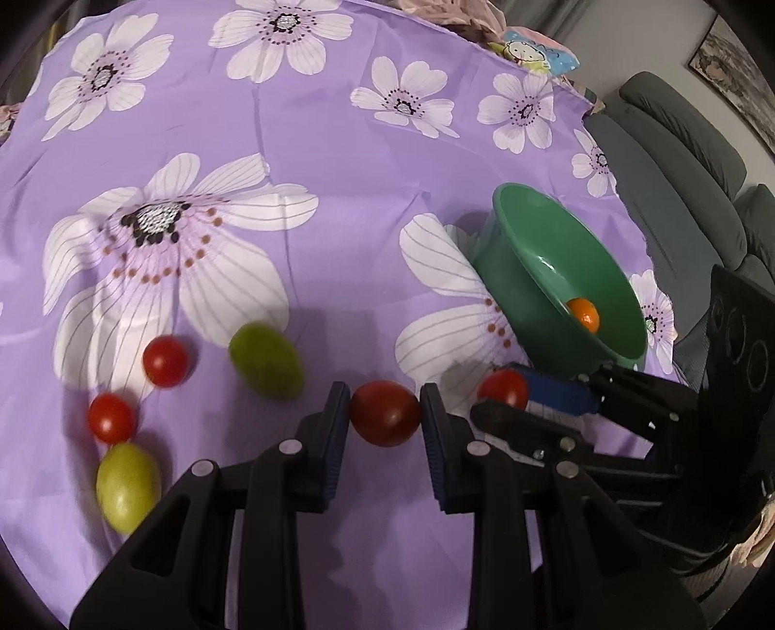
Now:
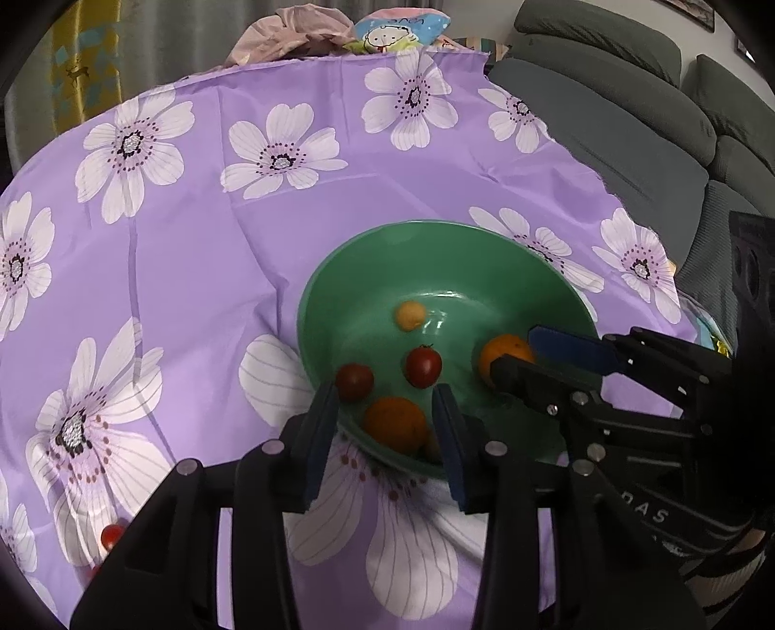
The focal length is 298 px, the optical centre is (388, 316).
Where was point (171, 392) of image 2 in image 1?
[320, 222]
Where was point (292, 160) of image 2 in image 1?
[413, 111]
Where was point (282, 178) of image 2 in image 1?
[408, 120]
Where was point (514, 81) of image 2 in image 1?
[601, 135]
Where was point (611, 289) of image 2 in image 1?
hidden
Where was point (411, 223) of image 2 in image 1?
[545, 196]
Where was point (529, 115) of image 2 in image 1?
[606, 168]
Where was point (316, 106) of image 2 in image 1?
[451, 79]
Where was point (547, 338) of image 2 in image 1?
moved
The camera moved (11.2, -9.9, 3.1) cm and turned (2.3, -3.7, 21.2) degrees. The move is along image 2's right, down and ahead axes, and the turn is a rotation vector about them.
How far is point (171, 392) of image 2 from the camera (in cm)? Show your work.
In image 1: (320, 222)
Lens distortion: too large to triangulate
Depth by eye ≈ 17.9 cm
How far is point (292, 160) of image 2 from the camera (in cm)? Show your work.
In image 1: (413, 111)
Lens distortion: too large to triangulate
Depth by eye ≈ 48.8 cm
